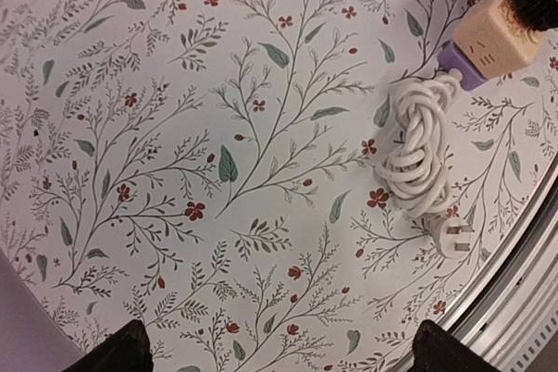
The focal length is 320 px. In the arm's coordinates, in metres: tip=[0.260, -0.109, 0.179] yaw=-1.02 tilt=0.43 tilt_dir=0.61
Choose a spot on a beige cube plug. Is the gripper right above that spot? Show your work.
Beige cube plug: at (500, 46)
Spot straight below the gripper: (287, 239)
Offset right in the image: about 0.164 m
Offset up in the image: about 0.155 m
Image right, in the arm's axes = (cos(yaw), sin(yaw)) = (cos(-1.02), sin(-1.02)) = (0.523, -0.852)
Image up, in the arm's axes = (-sin(yaw), cos(yaw)) = (0.852, 0.523)
Move = offset right * image right + offset up * image up = 0.164 * (0.523, -0.852) + 0.155 * (0.852, 0.523) = (0.218, -0.059) m
Goal = tip + move = (0.260, -0.109) + (0.218, -0.059) = (0.478, -0.168) m
Length of the move = sqrt(0.218^2 + (-0.059)^2) = 0.226 m
Lined up (within 0.02 m)? 0.226 >= 0.02, so no
